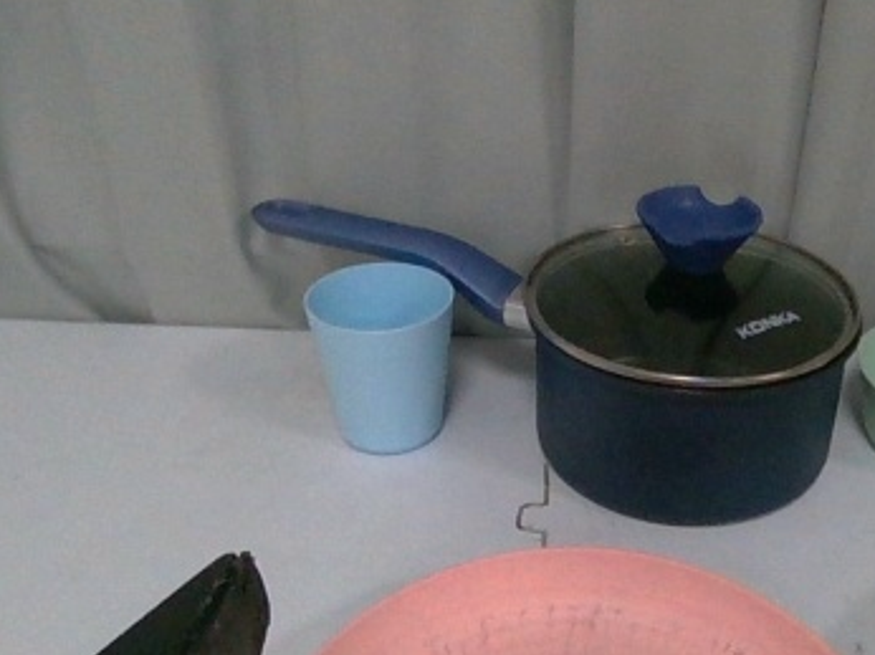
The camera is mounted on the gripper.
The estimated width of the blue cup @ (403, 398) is 0.067 m.
